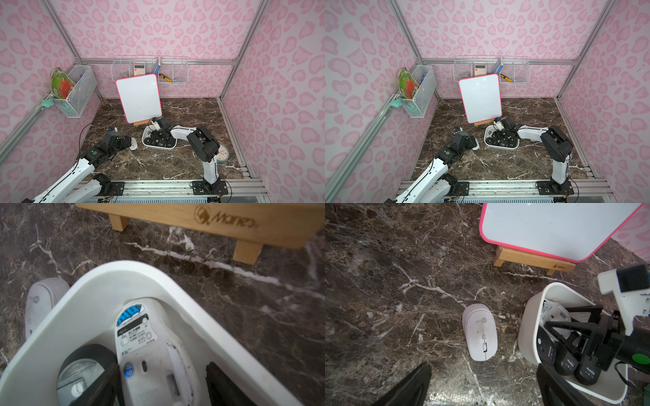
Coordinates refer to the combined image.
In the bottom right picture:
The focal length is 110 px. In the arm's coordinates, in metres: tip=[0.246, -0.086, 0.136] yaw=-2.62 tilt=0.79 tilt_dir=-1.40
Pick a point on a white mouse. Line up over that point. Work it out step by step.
White mouse: pixel (555, 315)
Spot straight below the gripper: (462, 351)
Offset right in the picture ~ 0.194 m
Offset up in the picture ~ 0.065 m
Picture right, in the arm's axes = (cos(yaw), sin(yaw)) = (cos(-2.62), sin(-2.62)) = (-0.867, -0.498)
Picture up, in the arm's axes = (-sin(yaw), cos(yaw)) = (0.498, -0.867)
Move = offset right * picture right + offset up * picture up = 0.194 * (-0.867, -0.498) + 0.065 * (0.498, -0.867) = (-0.136, -0.153) m
Goal = tip + move = (0.246, -0.086) + (-0.136, -0.153) = (0.110, -0.239) m
Length of the move = sqrt((-0.136)**2 + (-0.153)**2) = 0.205 m
Lined up already (within 0.02 m)? 0.205 >= 0.02, so no
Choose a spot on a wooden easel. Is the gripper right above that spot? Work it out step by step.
Wooden easel: pixel (532, 259)
Spot straight below the gripper: (462, 351)
Offset right in the picture ~ 0.123 m
Offset up in the picture ~ 0.164 m
Picture right, in the arm's axes = (cos(yaw), sin(yaw)) = (cos(-2.62), sin(-2.62)) = (-0.867, -0.498)
Picture up, in the arm's axes = (-sin(yaw), cos(yaw)) = (0.498, -0.867)
Move = offset right * picture right + offset up * picture up = 0.123 * (-0.867, -0.498) + 0.164 * (0.498, -0.867) = (-0.025, -0.203) m
Goal = tip + move = (0.246, -0.086) + (-0.025, -0.203) = (0.221, -0.289) m
Length of the move = sqrt((-0.025)**2 + (-0.203)**2) = 0.205 m
Lined up (within 0.02 m)? 0.205 >= 0.02, so no
